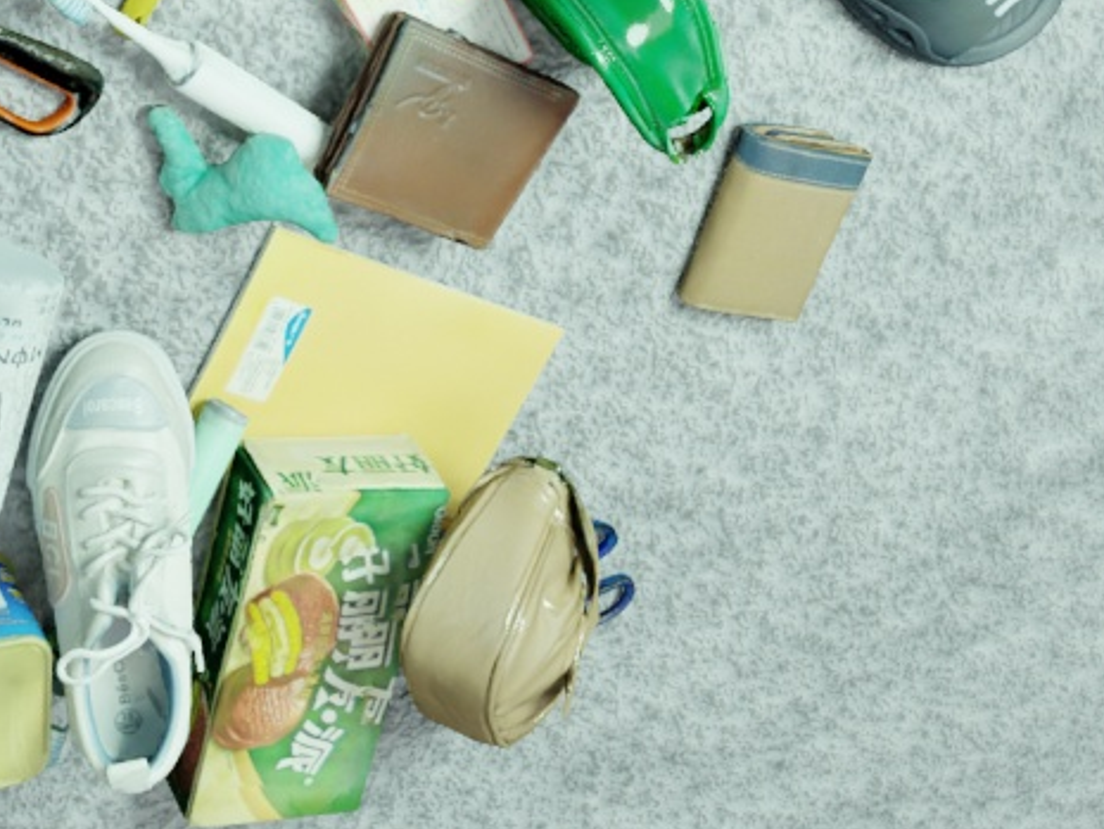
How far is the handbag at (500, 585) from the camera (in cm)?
124.6
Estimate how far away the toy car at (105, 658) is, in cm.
122.9
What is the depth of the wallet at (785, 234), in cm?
128.7
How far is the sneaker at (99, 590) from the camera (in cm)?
112.6
